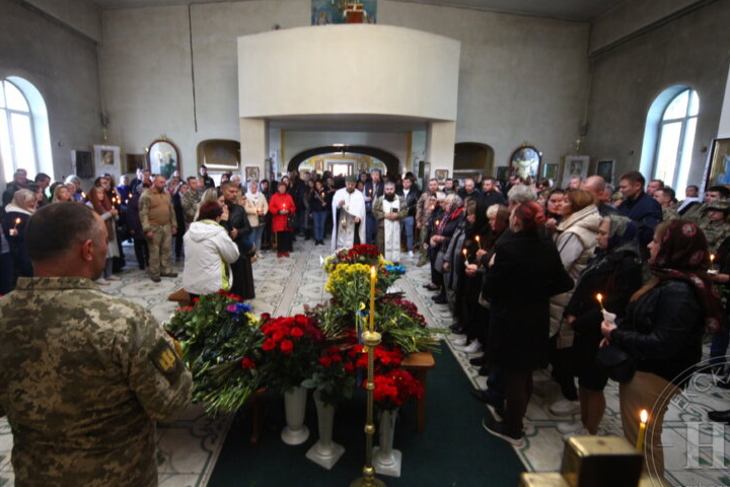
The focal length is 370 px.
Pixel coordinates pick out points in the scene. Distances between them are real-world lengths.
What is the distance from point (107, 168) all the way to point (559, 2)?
15.0m

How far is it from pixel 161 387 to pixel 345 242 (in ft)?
22.2

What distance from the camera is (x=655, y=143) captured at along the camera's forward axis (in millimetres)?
11097

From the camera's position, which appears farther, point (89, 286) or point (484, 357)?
point (484, 357)

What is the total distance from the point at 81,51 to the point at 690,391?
50.2 feet

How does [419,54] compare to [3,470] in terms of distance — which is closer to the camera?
[3,470]

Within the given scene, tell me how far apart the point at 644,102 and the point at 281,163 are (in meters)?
11.6

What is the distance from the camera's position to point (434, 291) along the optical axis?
6.14 m

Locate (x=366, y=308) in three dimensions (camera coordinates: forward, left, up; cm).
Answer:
(308, 1, -52)

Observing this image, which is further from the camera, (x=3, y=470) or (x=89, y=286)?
(x=3, y=470)

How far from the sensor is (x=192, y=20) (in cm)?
1127

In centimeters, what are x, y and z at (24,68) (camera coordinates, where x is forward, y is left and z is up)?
(855, 859, 440)

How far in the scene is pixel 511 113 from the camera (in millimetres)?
12991

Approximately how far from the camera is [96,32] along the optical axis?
11036mm

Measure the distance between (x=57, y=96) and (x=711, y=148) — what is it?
15.2 meters

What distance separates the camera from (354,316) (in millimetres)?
3121

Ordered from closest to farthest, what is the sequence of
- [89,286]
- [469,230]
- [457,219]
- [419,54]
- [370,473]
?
[89,286] < [370,473] < [469,230] < [457,219] < [419,54]

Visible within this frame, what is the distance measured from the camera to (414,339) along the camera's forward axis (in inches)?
114

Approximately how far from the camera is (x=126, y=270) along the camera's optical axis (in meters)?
6.68

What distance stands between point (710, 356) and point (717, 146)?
15.8 ft

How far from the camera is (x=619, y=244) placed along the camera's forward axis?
2989 millimetres

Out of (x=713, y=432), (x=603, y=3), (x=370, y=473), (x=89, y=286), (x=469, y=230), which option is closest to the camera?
(x=89, y=286)

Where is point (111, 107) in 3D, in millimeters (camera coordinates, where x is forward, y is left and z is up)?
(11521, 8444, 4519)
